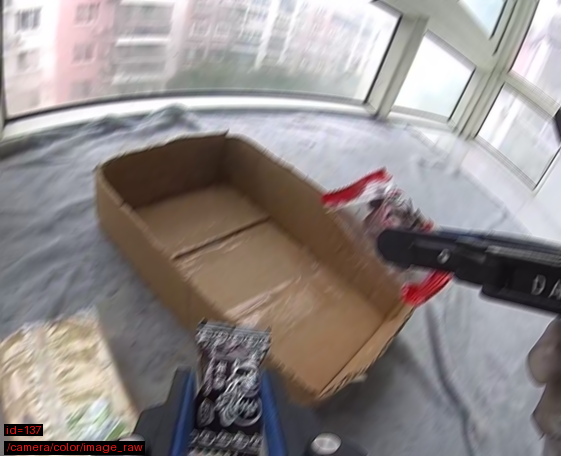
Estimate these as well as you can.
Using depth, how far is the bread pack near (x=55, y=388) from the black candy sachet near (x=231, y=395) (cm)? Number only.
11.3

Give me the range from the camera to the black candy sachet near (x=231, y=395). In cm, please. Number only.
10.6

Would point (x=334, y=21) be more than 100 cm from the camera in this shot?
no

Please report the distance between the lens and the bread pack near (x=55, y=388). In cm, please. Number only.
14.1

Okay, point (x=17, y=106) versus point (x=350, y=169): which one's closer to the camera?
point (x=17, y=106)

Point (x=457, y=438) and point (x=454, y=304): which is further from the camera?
point (x=454, y=304)

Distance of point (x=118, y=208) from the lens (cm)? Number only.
23.5

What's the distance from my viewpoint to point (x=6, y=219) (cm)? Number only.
26.1

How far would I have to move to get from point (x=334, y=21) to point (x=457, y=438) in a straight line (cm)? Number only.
74.6

